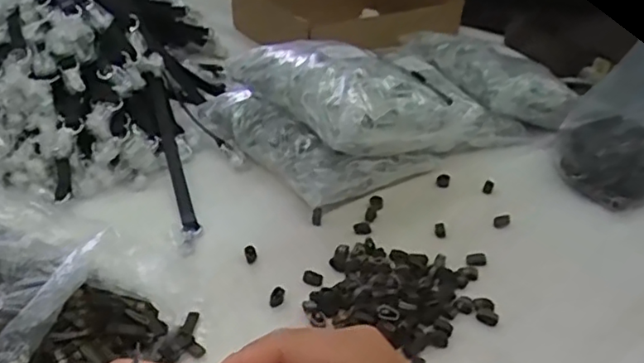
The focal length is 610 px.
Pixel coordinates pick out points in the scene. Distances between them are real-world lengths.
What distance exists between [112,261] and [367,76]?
0.328 meters

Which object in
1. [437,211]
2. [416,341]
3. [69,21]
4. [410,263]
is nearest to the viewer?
[416,341]

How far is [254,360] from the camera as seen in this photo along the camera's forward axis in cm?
33.6

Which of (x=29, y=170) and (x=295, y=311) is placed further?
(x=29, y=170)

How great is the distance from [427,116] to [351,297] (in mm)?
229

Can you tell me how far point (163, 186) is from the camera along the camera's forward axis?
26.43 inches

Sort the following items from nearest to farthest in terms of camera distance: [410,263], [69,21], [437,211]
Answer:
[410,263] < [437,211] < [69,21]

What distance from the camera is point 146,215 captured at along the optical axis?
0.607 metres

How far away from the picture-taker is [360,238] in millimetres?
621

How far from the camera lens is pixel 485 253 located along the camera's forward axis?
1.971 ft

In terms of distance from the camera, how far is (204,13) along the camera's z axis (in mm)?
1276

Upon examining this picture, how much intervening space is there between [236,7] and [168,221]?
61.9 cm

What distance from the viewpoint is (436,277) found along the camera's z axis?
0.568m

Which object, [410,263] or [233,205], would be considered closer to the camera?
[410,263]

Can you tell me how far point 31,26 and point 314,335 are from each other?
568 mm

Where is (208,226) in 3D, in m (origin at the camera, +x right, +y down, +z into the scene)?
(-0.119, 0.047, 0.633)

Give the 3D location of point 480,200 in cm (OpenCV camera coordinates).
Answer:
(17.9, 2.2, 68.7)

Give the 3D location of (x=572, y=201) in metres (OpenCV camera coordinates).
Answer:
(0.282, 0.023, 0.683)

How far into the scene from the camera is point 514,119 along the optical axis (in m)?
0.779

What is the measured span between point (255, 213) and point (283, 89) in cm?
14.7

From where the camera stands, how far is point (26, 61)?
0.685 metres

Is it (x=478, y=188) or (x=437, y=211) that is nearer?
(x=437, y=211)

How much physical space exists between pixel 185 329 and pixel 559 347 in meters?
0.328
